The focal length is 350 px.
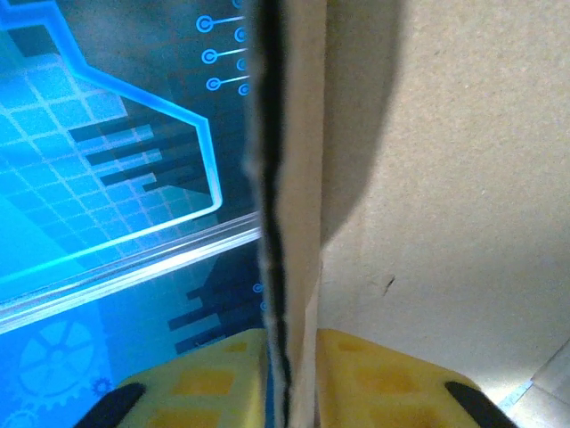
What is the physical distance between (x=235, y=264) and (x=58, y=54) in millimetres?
450

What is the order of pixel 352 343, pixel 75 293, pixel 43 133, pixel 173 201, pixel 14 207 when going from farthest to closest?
1. pixel 75 293
2. pixel 173 201
3. pixel 14 207
4. pixel 43 133
5. pixel 352 343

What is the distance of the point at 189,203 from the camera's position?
1.926 ft

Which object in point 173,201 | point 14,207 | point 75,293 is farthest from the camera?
point 75,293

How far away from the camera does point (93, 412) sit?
57 millimetres

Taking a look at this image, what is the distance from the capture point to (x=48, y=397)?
547mm

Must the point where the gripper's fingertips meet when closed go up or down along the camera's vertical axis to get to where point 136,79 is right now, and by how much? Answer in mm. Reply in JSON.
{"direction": "up", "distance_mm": 181}

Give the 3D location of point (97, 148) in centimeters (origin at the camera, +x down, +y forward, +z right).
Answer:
(-8.4, 42.0, -22.9)

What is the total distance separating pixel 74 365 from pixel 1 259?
8.13 inches

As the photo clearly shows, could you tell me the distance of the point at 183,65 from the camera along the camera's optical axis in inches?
14.84

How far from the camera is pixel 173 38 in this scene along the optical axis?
0.349 meters

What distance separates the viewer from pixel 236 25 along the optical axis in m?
0.364

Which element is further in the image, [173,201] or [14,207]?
[173,201]

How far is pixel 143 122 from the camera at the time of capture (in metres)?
0.418

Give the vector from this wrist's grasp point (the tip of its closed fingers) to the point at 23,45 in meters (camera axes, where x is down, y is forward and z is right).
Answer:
(-0.185, 0.209, -0.231)

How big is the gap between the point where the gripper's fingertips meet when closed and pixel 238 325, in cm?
56.0

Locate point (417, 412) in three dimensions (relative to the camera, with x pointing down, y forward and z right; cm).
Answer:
(3.3, 5.9, 2.2)

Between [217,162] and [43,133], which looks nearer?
[43,133]

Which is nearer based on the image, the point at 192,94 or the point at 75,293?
the point at 192,94

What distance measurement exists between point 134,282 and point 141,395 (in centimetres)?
64.1

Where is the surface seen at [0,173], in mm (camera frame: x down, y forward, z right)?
(-50, 393, -326)

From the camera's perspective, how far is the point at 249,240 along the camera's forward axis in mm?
693

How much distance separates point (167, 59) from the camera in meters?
0.364

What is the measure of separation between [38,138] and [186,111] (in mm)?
163

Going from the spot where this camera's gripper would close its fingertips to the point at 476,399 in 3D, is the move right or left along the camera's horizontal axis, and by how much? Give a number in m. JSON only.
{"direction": "right", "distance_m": 0.031}

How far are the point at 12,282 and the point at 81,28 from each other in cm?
45.3

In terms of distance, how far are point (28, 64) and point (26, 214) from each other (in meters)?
0.224
